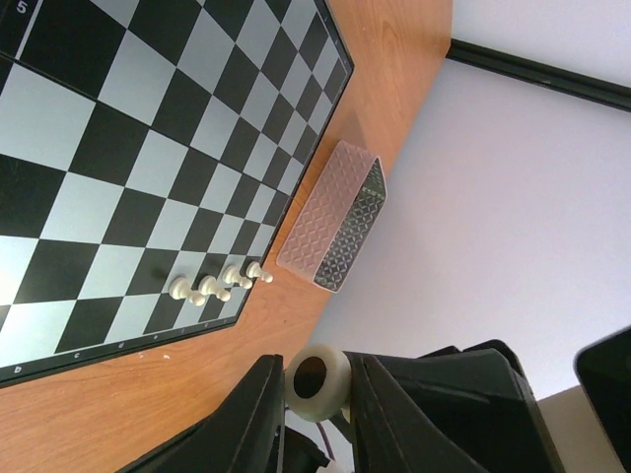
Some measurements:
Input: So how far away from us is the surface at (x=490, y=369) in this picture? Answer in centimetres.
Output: 13.1 cm
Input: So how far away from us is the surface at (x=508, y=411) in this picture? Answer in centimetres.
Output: 12.9 cm
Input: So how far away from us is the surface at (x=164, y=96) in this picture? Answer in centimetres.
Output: 19.1 cm
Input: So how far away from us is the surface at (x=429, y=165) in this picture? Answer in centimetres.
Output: 81.2 cm
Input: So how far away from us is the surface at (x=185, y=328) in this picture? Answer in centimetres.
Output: 30.7 cm
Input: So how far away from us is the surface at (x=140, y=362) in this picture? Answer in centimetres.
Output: 30.2 cm
